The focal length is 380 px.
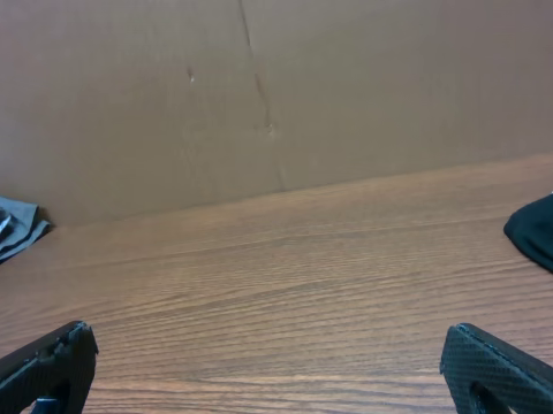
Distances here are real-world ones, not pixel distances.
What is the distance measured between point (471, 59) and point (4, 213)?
82.4cm

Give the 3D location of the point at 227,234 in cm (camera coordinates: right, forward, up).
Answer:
(-7.3, 55.7, -4.0)

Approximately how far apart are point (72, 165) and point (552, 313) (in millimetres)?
716

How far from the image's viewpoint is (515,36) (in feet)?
1.65

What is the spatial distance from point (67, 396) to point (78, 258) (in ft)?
1.92

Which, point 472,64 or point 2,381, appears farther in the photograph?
point 472,64

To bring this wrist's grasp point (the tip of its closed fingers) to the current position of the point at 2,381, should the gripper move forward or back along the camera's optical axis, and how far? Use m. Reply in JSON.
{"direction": "back", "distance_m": 0.032}

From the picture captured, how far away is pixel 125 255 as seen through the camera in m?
0.57

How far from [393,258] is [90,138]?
0.53 metres

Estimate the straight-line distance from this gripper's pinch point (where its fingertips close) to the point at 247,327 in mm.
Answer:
290

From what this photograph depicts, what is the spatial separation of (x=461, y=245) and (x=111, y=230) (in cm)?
56.8

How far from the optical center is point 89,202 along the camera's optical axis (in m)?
0.71

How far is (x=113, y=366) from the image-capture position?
0.36 metres

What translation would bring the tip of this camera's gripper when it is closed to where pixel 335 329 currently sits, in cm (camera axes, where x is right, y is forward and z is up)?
(5.6, 24.7, -7.7)

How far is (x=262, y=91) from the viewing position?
57.2cm

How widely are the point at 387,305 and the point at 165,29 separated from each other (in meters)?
0.48

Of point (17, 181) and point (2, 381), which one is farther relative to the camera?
point (17, 181)

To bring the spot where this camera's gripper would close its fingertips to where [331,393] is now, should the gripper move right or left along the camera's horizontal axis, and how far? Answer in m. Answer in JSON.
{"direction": "right", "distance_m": 0.044}

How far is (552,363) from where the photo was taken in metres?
0.27

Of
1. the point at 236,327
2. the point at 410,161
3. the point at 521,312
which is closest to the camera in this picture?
the point at 521,312

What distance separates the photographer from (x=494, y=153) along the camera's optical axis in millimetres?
576

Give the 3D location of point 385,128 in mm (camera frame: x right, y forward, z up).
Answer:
(168, 579, 122)

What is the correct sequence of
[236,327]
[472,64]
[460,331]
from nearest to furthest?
[460,331]
[236,327]
[472,64]

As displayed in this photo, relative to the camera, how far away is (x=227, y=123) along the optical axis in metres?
0.60

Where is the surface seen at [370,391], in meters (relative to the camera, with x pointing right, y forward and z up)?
(0.070, 0.279, -0.138)

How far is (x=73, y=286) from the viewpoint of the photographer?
519 millimetres
